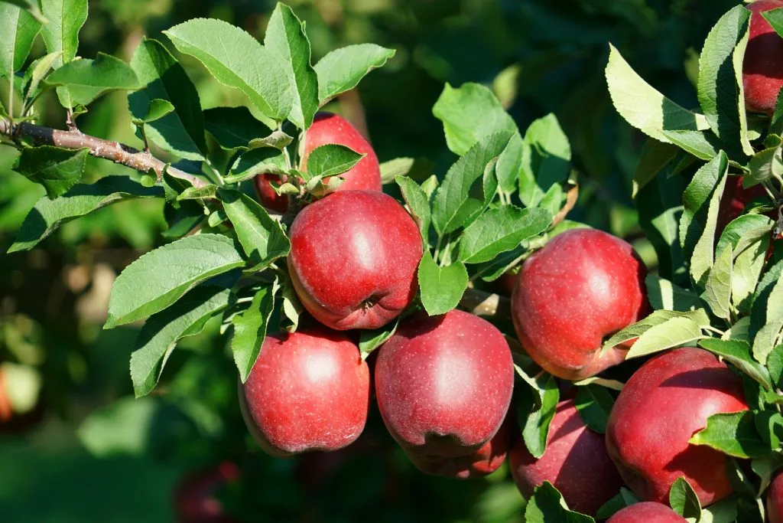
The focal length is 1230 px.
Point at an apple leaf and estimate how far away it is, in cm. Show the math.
Position in the image: (169, 276)
Opposite edges: (103, 326), (232, 241)
Size in pixels = √((232 − 103)² + (326 − 241)²) = 154 px
Real size ≈ 7.9 cm
Depth = focal length × real size / size in pixels = 1230 × 7.9 / 154 = 63.1 cm
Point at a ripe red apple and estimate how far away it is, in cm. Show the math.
Position in the image: (674, 424)
Opposite edges: (650, 499), (695, 349)
Size in pixels = √((695 − 650)² + (499 − 349)²) = 157 px
Real size ≈ 7.7 cm
Depth = focal length × real size / size in pixels = 1230 × 7.7 / 157 = 60.3 cm
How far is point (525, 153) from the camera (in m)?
0.74
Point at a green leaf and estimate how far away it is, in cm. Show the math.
Position in the image: (75, 207)
Opposite edges: (8, 250), (158, 187)
Size in pixels = √((158 − 8)² + (250 − 187)²) = 163 px
Real size ≈ 8.6 cm
Depth = focal length × real size / size in pixels = 1230 × 8.6 / 163 = 64.9 cm
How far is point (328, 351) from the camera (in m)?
0.65
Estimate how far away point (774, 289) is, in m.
0.59
